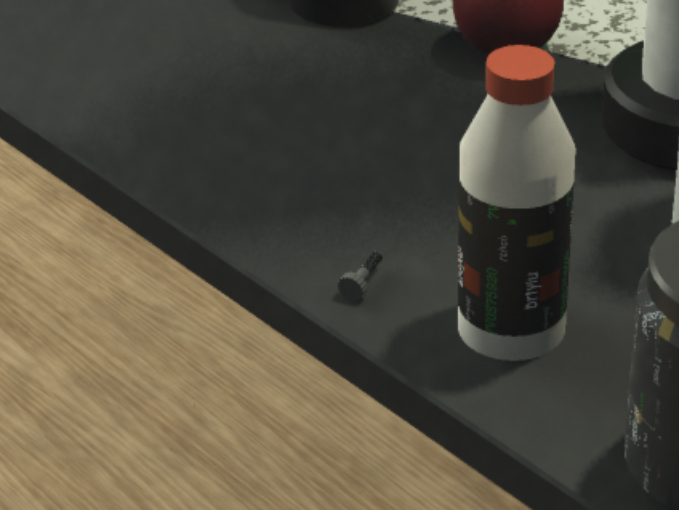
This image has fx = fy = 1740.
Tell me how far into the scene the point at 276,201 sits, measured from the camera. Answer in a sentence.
It's roughly 942 mm from the lens.
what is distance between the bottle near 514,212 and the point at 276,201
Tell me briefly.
Approximately 199 mm.
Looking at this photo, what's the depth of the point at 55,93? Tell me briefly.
1038 mm.
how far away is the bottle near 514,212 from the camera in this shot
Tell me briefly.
Somewhere near 778 mm.
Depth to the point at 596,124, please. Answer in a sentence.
The point at 596,124 sits about 994 mm away.
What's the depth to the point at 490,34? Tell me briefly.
About 1016 mm from the camera.
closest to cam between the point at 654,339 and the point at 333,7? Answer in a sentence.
The closer one is the point at 654,339.
